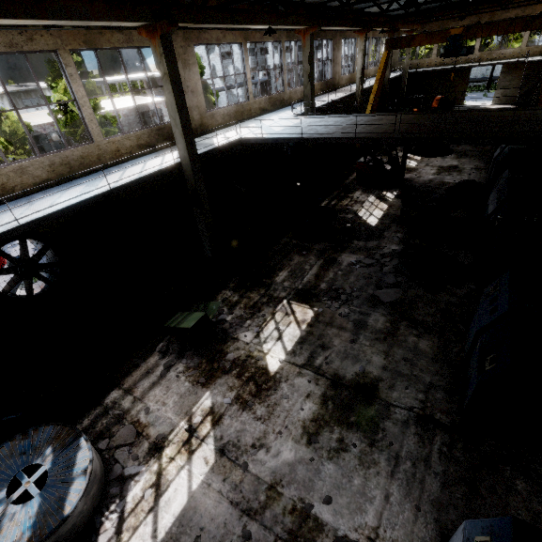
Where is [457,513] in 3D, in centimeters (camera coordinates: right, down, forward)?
(316, 411, 503)

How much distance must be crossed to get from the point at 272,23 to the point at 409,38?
1339 cm

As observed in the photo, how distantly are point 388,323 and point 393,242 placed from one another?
16.0ft

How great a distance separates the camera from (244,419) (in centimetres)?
675

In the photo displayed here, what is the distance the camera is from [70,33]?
9404 mm

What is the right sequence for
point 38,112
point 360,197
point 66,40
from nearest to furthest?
point 66,40 < point 360,197 < point 38,112

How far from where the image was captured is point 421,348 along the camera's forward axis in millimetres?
7977

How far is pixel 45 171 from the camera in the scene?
374 inches

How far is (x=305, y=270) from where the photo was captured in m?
11.5

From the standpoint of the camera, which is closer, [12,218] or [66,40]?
[12,218]

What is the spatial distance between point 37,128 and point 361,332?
3258 centimetres

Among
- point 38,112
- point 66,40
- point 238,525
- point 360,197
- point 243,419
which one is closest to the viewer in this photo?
point 238,525

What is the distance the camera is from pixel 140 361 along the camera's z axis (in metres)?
8.50

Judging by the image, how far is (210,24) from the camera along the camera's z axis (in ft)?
33.7

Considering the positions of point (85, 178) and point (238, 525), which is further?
point (85, 178)

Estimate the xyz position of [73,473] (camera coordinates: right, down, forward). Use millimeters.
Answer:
(-3556, 3667, 5197)

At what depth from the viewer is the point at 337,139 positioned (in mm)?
11461

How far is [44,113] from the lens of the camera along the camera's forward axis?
99.2 ft

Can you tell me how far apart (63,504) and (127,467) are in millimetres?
1355

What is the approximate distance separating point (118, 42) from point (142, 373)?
11.2 meters

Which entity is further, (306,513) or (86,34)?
(86,34)

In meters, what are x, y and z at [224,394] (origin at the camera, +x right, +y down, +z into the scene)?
(-1.15, 3.08, 7.35)

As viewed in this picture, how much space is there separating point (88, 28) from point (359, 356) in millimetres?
13023
